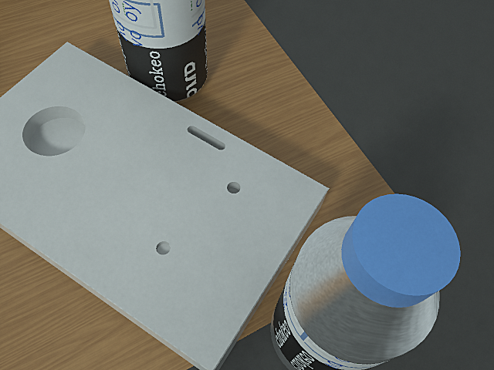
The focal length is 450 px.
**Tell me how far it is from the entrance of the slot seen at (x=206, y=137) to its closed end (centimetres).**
1 cm

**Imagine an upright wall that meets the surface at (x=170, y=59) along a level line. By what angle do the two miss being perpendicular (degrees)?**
90°

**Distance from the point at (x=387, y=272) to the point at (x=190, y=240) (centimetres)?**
13 cm

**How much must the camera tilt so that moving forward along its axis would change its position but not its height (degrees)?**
61°

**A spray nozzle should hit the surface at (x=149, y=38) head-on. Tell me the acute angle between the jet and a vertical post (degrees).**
90°

